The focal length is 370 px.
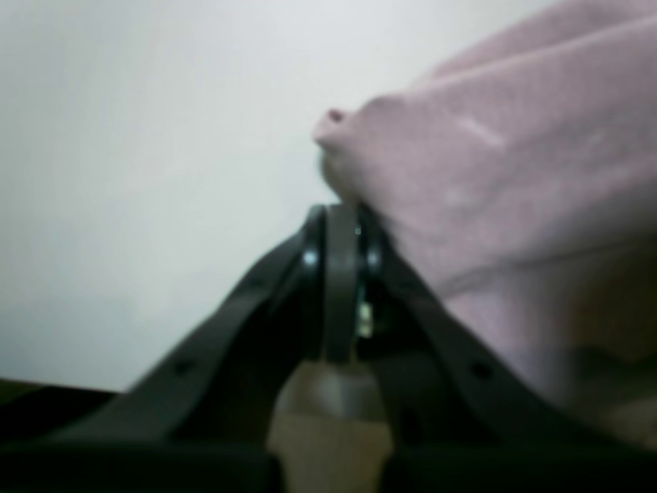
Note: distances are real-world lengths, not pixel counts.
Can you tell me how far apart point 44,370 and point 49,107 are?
0.323 ft

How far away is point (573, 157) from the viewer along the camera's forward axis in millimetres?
113

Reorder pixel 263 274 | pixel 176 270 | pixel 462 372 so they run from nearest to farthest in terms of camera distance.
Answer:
1. pixel 462 372
2. pixel 263 274
3. pixel 176 270

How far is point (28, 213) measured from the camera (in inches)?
4.93

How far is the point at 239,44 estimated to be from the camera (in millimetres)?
106

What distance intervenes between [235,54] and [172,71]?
0.019m

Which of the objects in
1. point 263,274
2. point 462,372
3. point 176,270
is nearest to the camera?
point 462,372

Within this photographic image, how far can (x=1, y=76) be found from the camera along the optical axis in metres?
0.113

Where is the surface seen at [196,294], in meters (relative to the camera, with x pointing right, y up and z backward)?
(-0.045, -0.016, -0.128)

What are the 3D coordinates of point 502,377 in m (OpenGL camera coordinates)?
(0.029, -0.022, -0.062)

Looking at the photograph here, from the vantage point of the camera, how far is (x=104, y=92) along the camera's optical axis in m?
0.112

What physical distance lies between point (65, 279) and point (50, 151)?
0.143 ft

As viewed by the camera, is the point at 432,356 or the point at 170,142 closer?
the point at 432,356

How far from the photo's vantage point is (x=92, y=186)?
4.72 inches

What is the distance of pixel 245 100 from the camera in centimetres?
11.0

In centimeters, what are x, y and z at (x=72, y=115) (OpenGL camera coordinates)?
(-7.8, 4.0, -11.4)

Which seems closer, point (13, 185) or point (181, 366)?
point (181, 366)

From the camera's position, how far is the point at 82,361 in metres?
0.141

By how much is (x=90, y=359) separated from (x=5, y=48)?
0.106 m

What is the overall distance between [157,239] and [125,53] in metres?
0.056

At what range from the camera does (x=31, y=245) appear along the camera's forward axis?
0.128 metres

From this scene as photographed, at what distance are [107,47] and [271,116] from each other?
0.051m

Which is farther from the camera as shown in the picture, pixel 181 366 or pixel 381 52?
pixel 381 52
